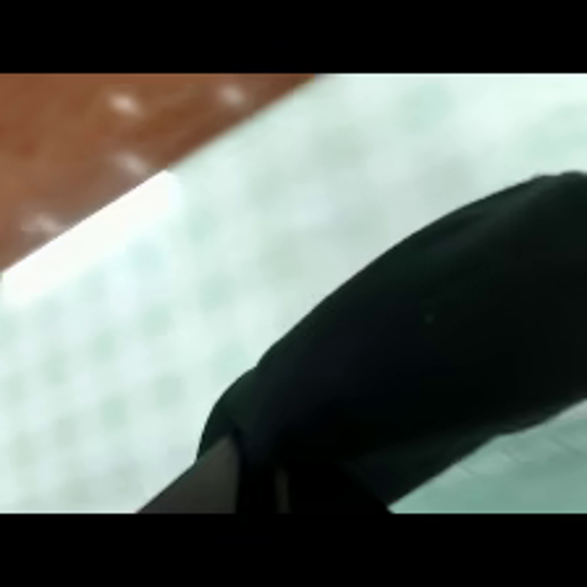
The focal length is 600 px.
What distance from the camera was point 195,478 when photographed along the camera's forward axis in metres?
0.15

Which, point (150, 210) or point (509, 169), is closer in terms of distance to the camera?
point (509, 169)

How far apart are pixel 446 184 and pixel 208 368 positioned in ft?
0.93

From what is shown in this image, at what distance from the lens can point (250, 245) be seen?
59.0 cm

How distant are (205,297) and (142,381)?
0.12 m

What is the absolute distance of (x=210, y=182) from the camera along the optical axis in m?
0.62

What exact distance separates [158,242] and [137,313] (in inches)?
3.19

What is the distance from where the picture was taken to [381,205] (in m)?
0.52

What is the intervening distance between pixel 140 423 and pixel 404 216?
0.35 m

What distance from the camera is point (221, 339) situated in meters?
0.60

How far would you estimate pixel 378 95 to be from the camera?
53.6cm

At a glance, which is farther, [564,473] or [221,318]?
[221,318]

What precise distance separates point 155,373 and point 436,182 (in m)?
0.34

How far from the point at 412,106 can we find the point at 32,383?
1.759 feet

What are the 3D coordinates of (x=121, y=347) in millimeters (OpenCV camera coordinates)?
(-148, 24, 670)

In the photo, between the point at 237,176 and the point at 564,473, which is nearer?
the point at 564,473

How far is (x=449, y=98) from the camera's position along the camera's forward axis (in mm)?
502

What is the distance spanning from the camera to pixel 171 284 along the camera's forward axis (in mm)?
639

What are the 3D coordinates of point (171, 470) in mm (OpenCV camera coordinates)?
(-86, 149, 620)

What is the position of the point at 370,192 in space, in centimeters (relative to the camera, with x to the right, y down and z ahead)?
(10.2, -11.8, 52.9)

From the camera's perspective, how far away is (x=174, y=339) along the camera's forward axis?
2.073ft
